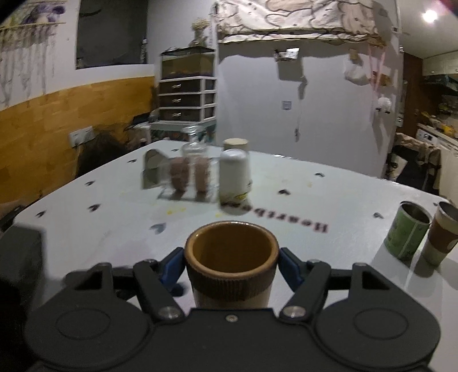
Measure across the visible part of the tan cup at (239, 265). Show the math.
Actual size ≈ 4.7 cm
Edges: (186, 265), (276, 265)
Apparent size = 276 − 186 = 90 px
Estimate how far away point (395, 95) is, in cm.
82.8
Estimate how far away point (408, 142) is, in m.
0.943
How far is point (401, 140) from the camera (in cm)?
96.3
